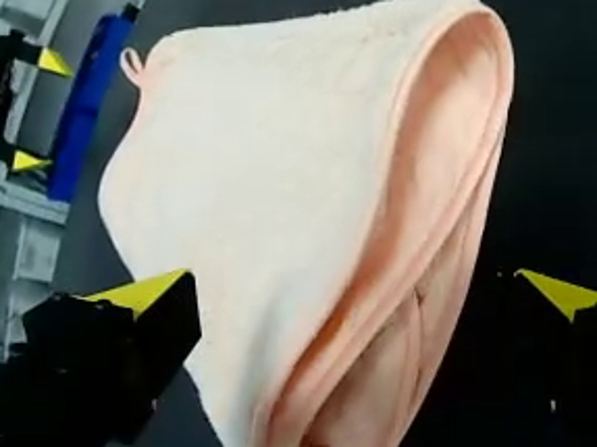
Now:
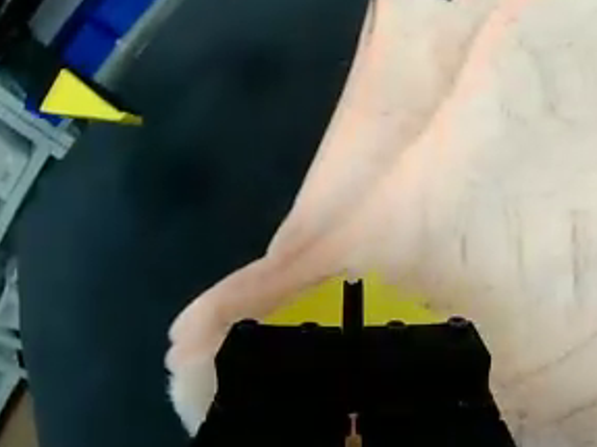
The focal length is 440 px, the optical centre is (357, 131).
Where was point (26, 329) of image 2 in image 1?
hidden
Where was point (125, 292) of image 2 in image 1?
[94, 264]
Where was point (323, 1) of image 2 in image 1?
hidden
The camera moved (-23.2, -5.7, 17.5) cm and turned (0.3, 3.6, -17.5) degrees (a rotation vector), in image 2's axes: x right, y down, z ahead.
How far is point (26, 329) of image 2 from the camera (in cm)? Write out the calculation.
Same point in image 1: hidden, so can't triangulate
Estimated depth ≈ 33.2 cm
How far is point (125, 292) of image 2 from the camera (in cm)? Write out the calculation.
Same point in image 1: (94, 264)
Lens distortion: too large to triangulate
Estimated depth ≈ 26.8 cm
